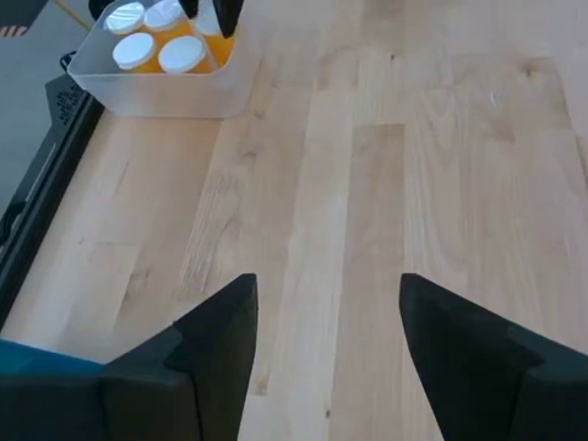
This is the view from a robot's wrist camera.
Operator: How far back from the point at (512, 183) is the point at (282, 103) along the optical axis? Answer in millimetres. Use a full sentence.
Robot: The point at (282, 103) sits deeper in the scene than the point at (512, 183), by 94 millimeters.
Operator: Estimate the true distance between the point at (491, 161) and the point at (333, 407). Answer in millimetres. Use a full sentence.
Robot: The segment joining the point at (491, 161) and the point at (333, 407) has a length of 237 millimeters.
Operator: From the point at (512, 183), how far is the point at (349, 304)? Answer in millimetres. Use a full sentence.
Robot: The segment joining the point at (512, 183) and the point at (349, 304) has a length of 167 millimeters.
